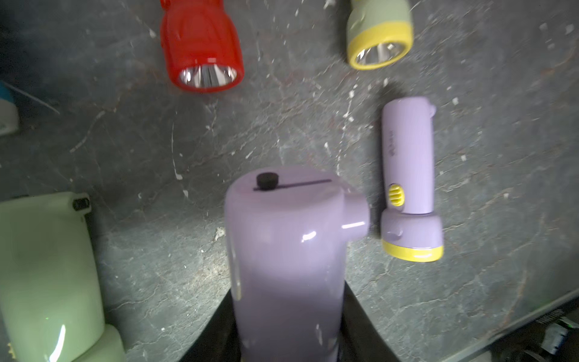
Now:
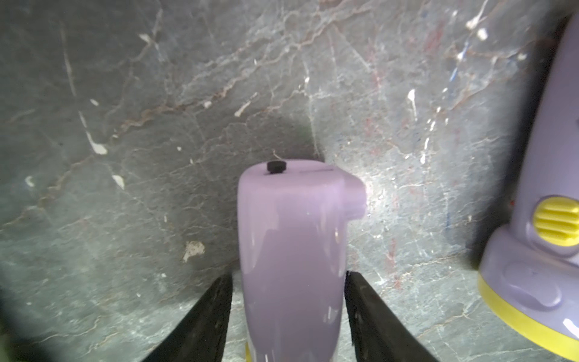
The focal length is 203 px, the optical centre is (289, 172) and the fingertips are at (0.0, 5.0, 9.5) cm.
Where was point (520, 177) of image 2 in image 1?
[384, 180]
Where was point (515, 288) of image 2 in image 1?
[389, 233]
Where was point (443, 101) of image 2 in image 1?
[341, 147]
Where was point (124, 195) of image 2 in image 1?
[187, 201]
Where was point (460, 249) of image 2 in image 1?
[371, 225]
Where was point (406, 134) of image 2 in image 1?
[327, 162]
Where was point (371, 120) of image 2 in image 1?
[309, 157]
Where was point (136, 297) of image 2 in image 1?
[183, 268]
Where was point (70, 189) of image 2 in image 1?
[160, 199]
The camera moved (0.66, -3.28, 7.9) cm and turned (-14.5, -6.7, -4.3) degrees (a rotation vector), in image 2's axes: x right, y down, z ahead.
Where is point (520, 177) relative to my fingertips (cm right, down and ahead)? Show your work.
Same point in image 1: (384, 180)
Lens distortion: small
Corrected for the turn = (384, 180) rotated by (14.5, 6.7, 4.3) degrees = (418, 136)
Parallax in x = 418 − 520 = -102 px
Pixels from centre = 418 − 289 = 129 px
Depth = (focal length × move right − pixels from centre × move ahead) ÷ parallax = (203 × 0.66 − 129 × 7.9) ÷ (-102) = (133.98 − 1019.1) ÷ (-102) = -885.12 ÷ (-102) = 8.7 cm
Right of the camera = (x − centre x) × depth ÷ focal length = (520 − 289) × 8.7 ÷ 203 = 9.9 cm
Down from the camera = (y − centre y) × depth ÷ focal length = (177 − 172) × 8.7 ÷ 203 = 0.2 cm
From the fingertips = (right, down, depth) − fingertips = (9.9, 0.2, 8.7) − (0.0, 5.0, 9.5) = (9.9, -4.8, -0.8) cm
Between the fingers? no
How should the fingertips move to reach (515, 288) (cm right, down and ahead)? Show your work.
Same point in image 1: (389, 233)
Lens distortion: small
Corrected for the turn = (389, 233) rotated by (14.5, 6.7, 4.3) degrees = (412, 190)
Parallax in x = 412 − 515 = -103 px
Pixels from centre = 412 − 289 = 123 px
Depth = (focal length × move right − pixels from centre × move ahead) ÷ parallax = (203 × 0.66 − 123 × 7.9) ÷ (-103) = (133.98 − 971.7) ÷ (-103) = -837.72 ÷ (-103) = 8.1 cm
Right of the camera ≈ 9.1 cm
Down from the camera ≈ 4.4 cm
From the fingertips = (right, down, depth) − fingertips = (9.1, 4.4, 8.1) − (0.0, 5.0, 9.5) = (9.1, -0.6, -1.4) cm
Between the fingers? no
